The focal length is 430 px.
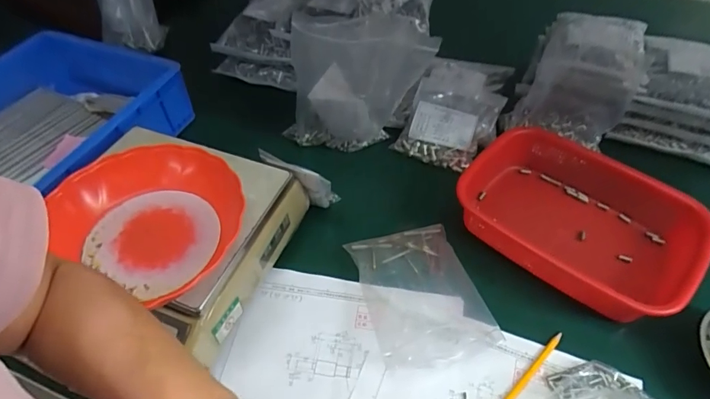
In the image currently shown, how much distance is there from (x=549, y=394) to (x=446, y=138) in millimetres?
381

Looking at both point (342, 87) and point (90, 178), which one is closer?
point (90, 178)

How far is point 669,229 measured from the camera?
57.3 cm

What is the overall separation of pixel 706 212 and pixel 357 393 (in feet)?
1.530

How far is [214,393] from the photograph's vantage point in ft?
0.768

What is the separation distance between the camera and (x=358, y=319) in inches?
21.13

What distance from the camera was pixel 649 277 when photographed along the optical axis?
54.2 centimetres

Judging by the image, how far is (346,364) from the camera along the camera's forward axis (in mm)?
504

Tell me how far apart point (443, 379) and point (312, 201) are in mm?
287

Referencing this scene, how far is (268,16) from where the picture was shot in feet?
2.447

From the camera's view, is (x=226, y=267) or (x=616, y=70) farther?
(x=616, y=70)

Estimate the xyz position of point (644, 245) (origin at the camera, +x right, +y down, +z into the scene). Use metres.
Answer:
(0.387, 0.062, 0.577)

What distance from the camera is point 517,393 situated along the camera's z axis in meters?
0.475

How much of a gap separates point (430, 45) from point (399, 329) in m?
0.356

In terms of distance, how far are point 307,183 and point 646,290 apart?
440 millimetres

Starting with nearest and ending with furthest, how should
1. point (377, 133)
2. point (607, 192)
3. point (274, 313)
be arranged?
point (274, 313) → point (607, 192) → point (377, 133)

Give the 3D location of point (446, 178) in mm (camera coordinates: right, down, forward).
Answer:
(143, -33, 675)

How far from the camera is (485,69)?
0.756 m

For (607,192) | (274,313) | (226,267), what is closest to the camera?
(226,267)

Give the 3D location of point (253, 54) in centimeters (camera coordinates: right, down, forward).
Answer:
(-17.7, -25.4, 75.2)

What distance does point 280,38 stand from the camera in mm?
737

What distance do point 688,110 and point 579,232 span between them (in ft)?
0.798

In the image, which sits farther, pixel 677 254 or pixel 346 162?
pixel 346 162
